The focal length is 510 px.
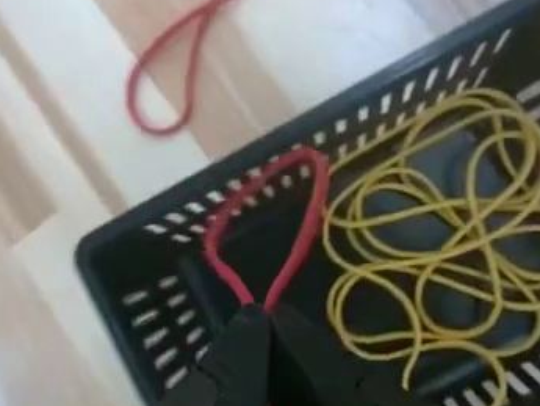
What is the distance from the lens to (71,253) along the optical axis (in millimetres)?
197

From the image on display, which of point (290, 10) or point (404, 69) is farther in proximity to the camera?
point (290, 10)

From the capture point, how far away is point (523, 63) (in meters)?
0.164

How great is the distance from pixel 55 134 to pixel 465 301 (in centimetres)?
16.6

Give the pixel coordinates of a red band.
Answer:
(266,248)

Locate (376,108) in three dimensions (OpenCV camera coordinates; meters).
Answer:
(0.029, -0.026, 0.149)

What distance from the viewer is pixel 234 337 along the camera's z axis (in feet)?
0.281

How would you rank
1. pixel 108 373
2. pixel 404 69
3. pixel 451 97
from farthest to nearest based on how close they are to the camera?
pixel 108 373 > pixel 451 97 > pixel 404 69

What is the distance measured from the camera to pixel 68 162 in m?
0.198

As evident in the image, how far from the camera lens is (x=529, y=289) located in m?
0.176

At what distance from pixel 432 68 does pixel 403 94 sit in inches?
0.42

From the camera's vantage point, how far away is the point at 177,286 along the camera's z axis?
0.596ft

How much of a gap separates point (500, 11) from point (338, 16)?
0.223ft

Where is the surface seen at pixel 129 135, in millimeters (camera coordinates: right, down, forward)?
(-55, -26, 197)

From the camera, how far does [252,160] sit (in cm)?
13.9

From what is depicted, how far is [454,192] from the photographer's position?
18.0 centimetres

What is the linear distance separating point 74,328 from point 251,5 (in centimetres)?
14.2
